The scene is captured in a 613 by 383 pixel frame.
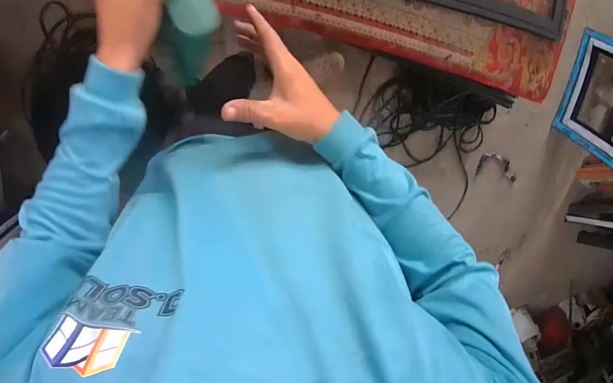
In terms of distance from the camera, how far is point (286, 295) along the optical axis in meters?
0.260

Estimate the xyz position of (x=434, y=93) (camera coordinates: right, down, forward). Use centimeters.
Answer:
(52.6, -36.3, 142.6)

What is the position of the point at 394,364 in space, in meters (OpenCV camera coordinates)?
(0.062, 0.116, 0.229)

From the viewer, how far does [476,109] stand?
150.3 centimetres

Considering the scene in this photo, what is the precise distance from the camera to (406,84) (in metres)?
1.417

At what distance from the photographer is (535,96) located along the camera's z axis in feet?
2.201

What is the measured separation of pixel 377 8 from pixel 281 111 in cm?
27.3

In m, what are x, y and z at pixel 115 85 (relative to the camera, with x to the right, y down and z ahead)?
(-0.173, -0.093, 0.303)

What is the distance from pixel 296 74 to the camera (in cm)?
39.7

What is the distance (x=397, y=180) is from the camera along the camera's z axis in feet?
1.381

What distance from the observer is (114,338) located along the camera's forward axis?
0.626ft

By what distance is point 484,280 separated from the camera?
0.373m

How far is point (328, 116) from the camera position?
0.417 meters

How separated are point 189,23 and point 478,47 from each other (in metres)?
0.513
